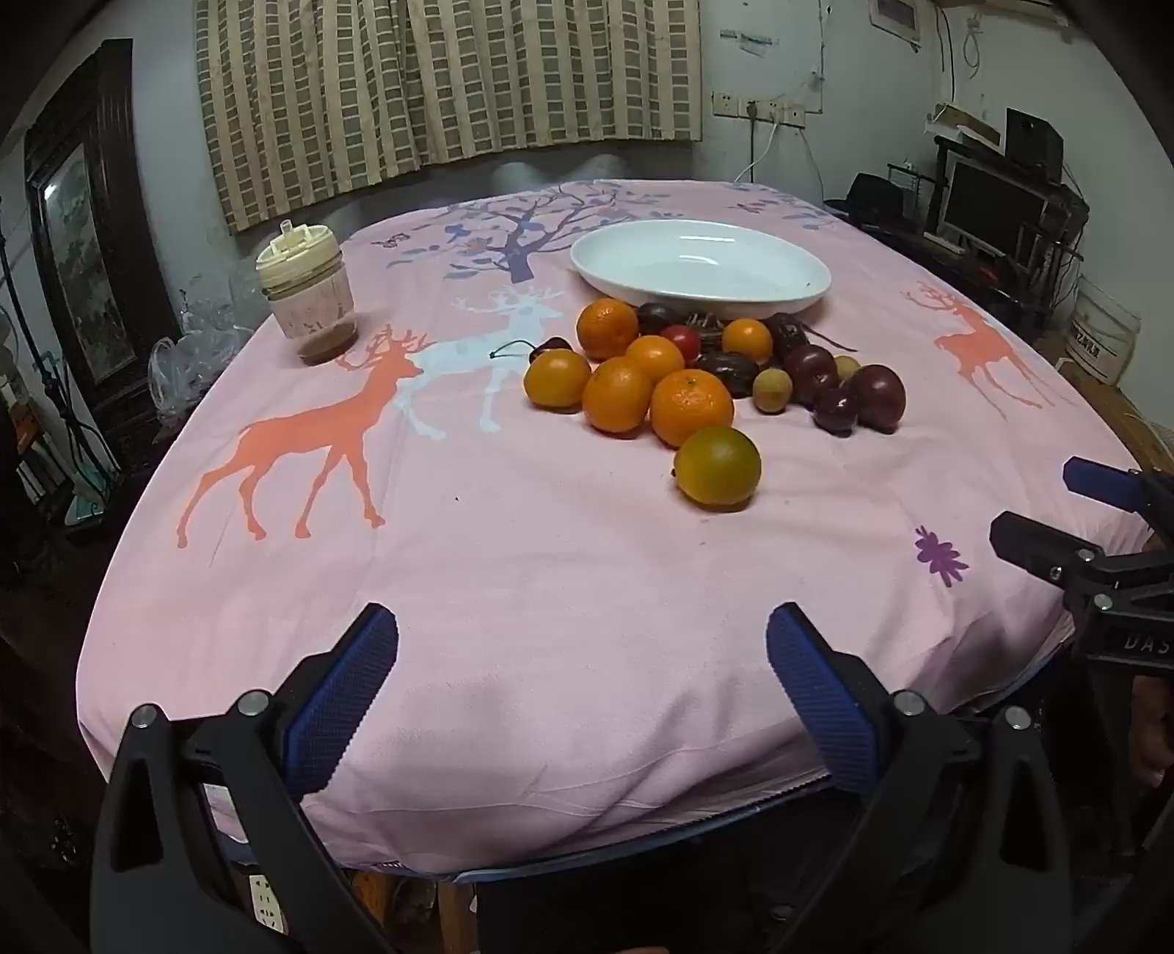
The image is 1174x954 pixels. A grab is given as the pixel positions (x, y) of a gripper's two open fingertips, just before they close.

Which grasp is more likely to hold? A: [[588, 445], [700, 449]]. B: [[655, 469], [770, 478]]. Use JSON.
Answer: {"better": "B", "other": "finger_hits_object"}

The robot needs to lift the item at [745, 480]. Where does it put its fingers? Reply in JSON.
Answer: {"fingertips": [[649, 495], [776, 473]]}

